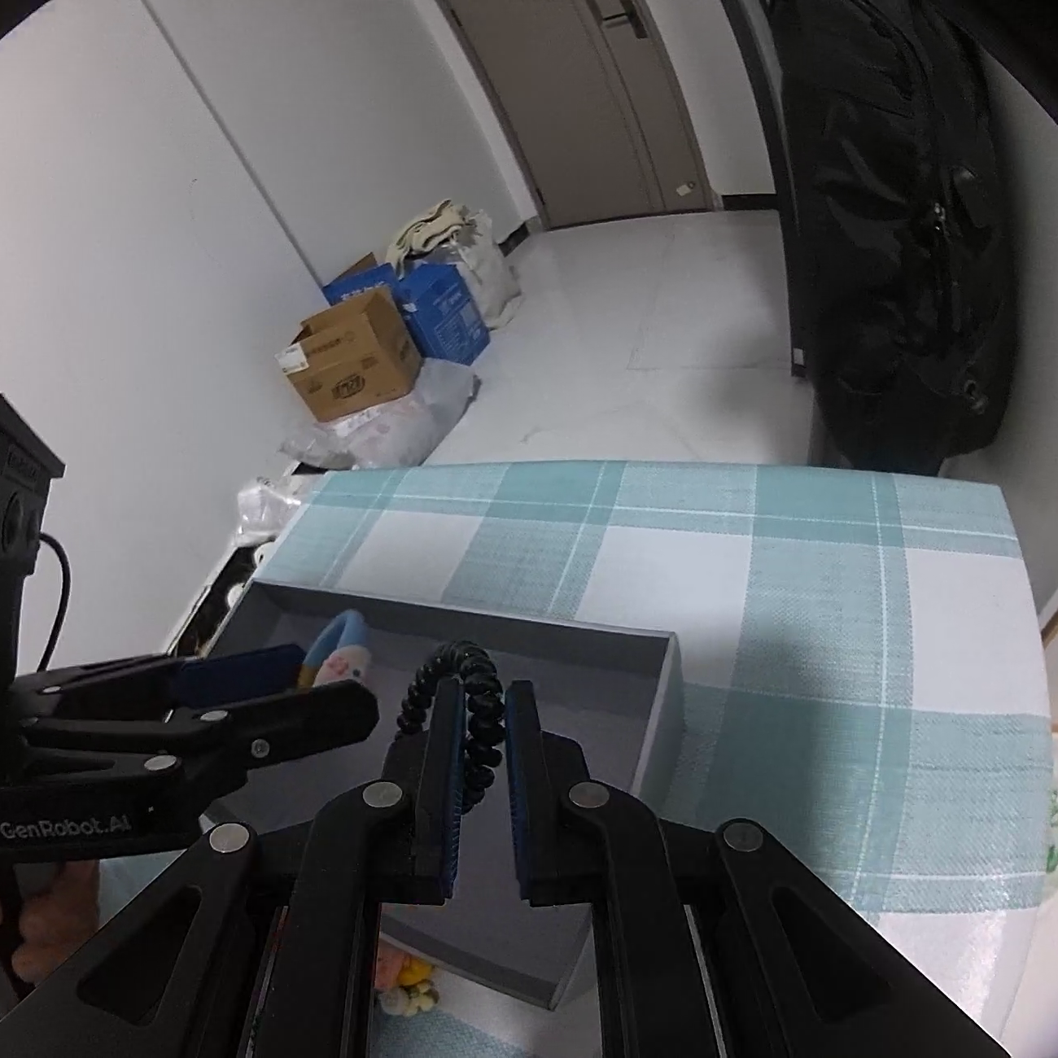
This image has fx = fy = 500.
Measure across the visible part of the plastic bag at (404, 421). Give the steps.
Physical size ≈ 43.6 cm
Edge pixels: (321, 467), (477, 381)
Apparent size = √((477 - 321)² + (467 - 381)²) = 178 px
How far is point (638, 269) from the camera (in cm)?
142.9
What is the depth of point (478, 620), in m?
0.156
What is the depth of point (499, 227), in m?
1.907
